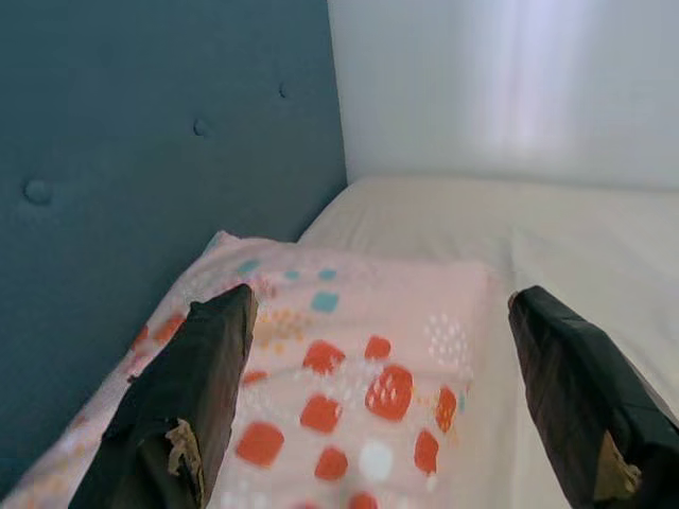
[INFO] farther item, the point at [172, 282] vs the point at [389, 93]: the point at [389, 93]
[INFO] the point at [79, 234] camera range: 39.1cm
[INFO] the point at [67, 288] depth: 38.5cm
[INFO] nearest pick (the point at [96, 179], the point at [558, 94]): the point at [96, 179]
